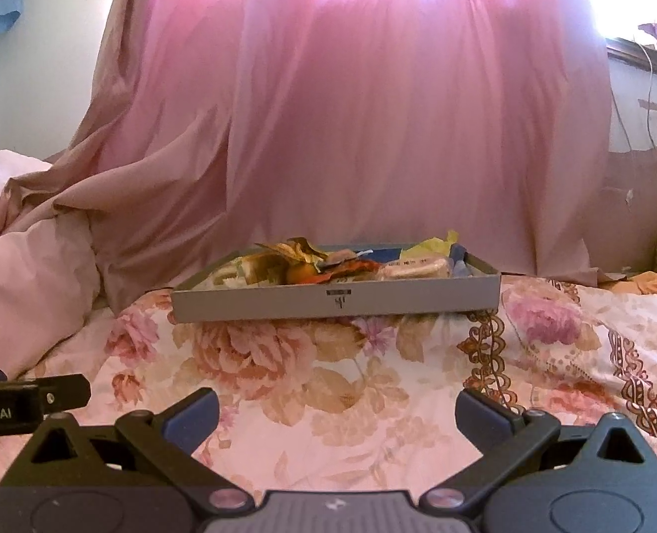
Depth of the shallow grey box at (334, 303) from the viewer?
0.36 m

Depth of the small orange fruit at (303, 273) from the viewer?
0.42 m

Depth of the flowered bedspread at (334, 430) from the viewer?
0.30 m

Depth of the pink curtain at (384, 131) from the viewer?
0.59 m

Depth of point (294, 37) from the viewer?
0.62 m

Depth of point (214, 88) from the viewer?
0.62 m

